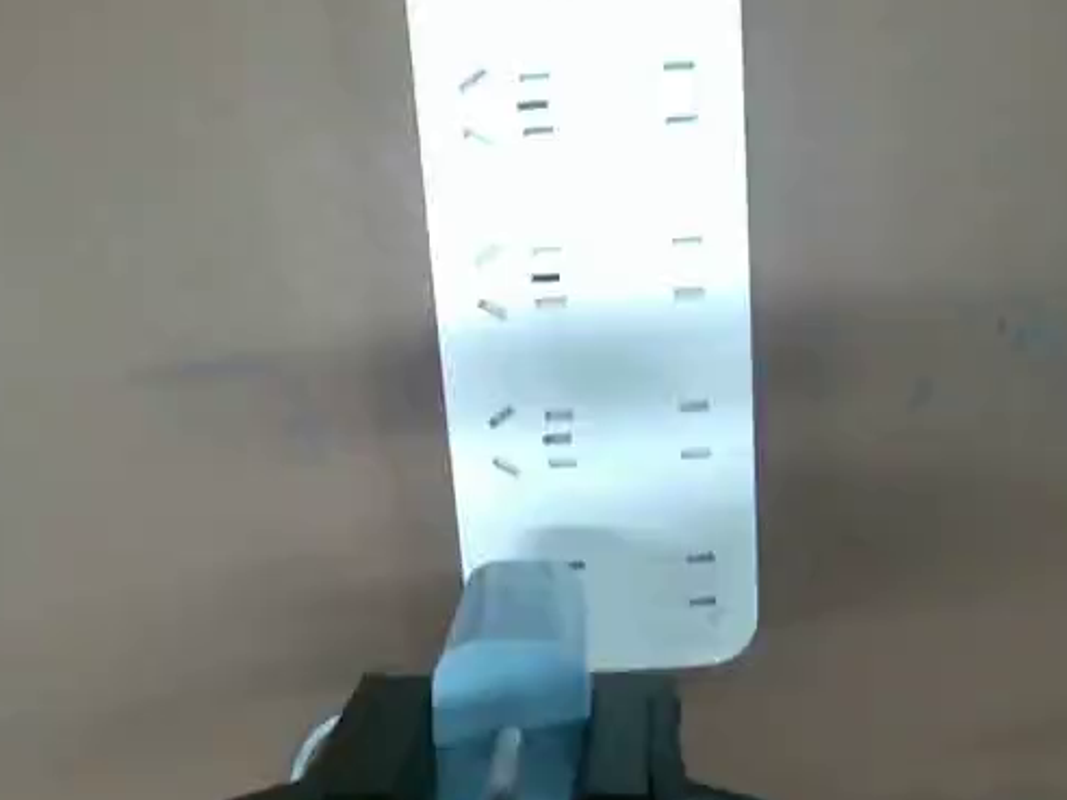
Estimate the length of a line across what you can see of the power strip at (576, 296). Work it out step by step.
Physical size ~ 8.3 cm
Edges: (435, 301), (747, 290)
Apparent size = sqrt((747 - 435)**2 + (301 - 290)**2) = 312 px
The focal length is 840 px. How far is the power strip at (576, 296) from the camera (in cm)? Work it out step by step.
Depth = focal length * physical size / apparent size = 840 * 8.3 / 312 = 22.3 cm
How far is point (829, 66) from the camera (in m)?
0.22
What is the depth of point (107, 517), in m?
0.25
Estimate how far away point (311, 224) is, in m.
0.23
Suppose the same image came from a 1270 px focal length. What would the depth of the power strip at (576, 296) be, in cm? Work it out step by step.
Depth = focal length * physical size / apparent size = 1270 * 8.3 / 312 = 33.8 cm
